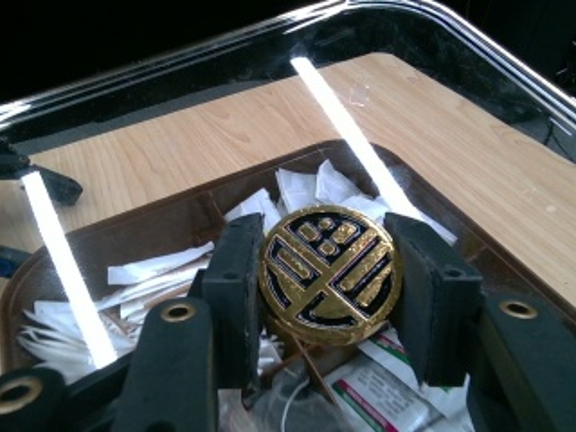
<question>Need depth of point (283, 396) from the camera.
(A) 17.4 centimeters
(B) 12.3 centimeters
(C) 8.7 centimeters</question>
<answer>(A) 17.4 centimeters</answer>
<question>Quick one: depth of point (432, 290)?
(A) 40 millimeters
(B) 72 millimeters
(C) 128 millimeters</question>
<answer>(B) 72 millimeters</answer>
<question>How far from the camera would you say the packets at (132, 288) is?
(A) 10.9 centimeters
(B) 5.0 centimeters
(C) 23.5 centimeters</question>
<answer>(C) 23.5 centimeters</answer>
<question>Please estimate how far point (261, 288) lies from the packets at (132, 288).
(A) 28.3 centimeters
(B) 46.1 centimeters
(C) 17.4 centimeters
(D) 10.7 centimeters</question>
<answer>(C) 17.4 centimeters</answer>
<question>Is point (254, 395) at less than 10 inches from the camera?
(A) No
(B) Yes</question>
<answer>(B) Yes</answer>
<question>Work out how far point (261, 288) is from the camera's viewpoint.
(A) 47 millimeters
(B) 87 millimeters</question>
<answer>(B) 87 millimeters</answer>
